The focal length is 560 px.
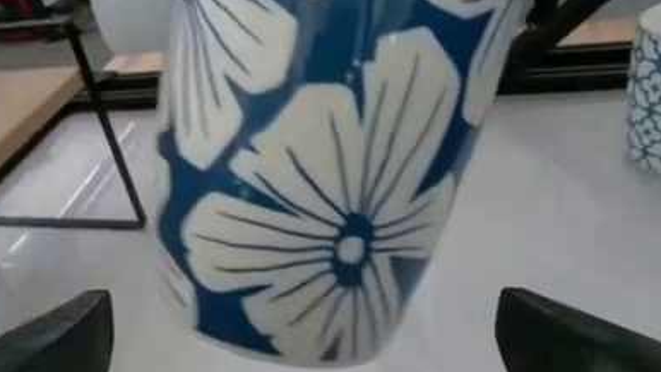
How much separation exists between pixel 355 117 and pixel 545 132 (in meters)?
0.476

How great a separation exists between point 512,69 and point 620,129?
12.6 centimetres

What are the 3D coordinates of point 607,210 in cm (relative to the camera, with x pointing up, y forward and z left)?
(-1.9, 43.7, -20.1)

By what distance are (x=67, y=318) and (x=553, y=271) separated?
36.1 centimetres

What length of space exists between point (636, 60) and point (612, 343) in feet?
1.319

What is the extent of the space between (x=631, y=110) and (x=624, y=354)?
0.418 metres

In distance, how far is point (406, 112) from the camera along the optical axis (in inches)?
3.95

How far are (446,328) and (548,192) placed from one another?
0.166 m

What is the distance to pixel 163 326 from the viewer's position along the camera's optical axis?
37.6 centimetres

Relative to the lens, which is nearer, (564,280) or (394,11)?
(394,11)

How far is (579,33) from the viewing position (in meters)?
0.688

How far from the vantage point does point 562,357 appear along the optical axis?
9.1 cm

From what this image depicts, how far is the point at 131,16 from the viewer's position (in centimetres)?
108.4

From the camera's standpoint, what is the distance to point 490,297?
375mm

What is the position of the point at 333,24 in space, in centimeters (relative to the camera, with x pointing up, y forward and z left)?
(2.6, 9.2, 0.0)

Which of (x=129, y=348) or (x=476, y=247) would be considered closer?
(x=129, y=348)

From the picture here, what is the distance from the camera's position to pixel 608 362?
8.2 cm

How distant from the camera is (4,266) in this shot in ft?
1.467

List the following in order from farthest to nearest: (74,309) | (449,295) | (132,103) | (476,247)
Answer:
(132,103) → (476,247) → (449,295) → (74,309)

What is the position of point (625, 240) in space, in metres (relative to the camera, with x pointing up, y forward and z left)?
(-0.039, 0.408, -0.201)

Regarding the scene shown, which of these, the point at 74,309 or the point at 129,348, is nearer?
the point at 74,309

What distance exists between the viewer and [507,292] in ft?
0.363

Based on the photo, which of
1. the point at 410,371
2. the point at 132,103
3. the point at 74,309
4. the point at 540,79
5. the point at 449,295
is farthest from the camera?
the point at 132,103
